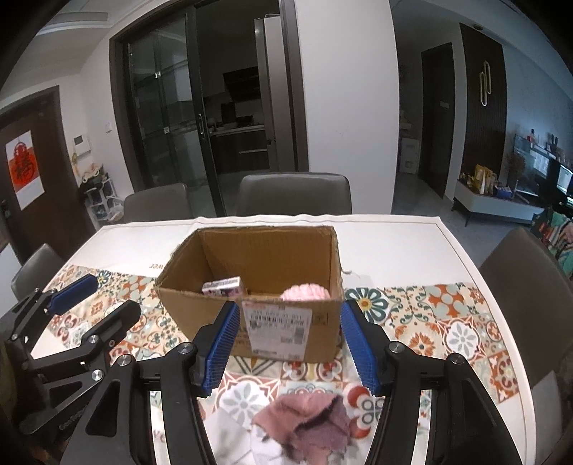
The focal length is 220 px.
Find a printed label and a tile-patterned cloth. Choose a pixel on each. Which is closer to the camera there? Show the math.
Printed label: pixel (277, 330), depth ≈ 24.1 cm
Tile-patterned cloth: pixel (438, 320), depth ≈ 31.5 cm
Compare the depths: 24.1 < 31.5
Closer: printed label
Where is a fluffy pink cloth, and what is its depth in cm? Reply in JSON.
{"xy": [309, 423], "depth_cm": 19.9}
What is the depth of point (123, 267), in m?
0.52
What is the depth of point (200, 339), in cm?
8.2
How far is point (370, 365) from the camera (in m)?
0.07
